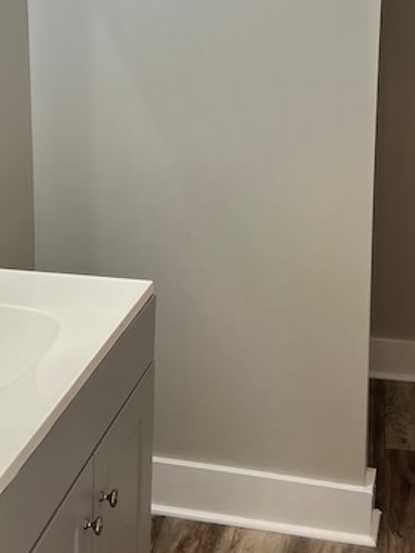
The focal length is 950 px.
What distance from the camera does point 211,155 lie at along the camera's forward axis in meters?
2.37

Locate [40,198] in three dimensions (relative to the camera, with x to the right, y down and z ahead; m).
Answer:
(-0.44, -0.21, 2.50)

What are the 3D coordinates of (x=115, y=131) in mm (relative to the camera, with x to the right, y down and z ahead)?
(-237, -372, 2411)

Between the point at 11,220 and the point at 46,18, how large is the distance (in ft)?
1.72

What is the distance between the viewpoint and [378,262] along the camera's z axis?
3.36m

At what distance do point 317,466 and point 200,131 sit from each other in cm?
92

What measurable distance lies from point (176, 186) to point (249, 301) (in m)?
0.35

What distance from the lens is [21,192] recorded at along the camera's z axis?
2.42m

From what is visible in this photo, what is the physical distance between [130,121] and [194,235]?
0.34 meters

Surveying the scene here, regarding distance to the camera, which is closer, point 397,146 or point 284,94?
point 284,94

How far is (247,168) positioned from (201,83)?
0.79ft

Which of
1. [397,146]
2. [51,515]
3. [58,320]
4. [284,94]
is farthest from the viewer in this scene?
[397,146]

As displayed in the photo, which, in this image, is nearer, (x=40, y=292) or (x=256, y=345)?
(x=40, y=292)

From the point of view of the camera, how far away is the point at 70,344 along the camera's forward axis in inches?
62.4

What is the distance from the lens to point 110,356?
1.65 m

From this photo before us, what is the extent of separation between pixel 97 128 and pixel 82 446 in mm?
1090

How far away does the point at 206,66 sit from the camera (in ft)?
7.55

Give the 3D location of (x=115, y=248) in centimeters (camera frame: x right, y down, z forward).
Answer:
(-24, -7, 251)

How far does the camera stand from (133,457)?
187 cm

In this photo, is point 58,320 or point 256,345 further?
point 256,345

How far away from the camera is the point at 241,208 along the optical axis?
7.86 feet

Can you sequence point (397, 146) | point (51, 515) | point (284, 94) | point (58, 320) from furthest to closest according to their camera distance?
point (397, 146), point (284, 94), point (58, 320), point (51, 515)

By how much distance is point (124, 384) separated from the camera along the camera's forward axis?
1.75 meters
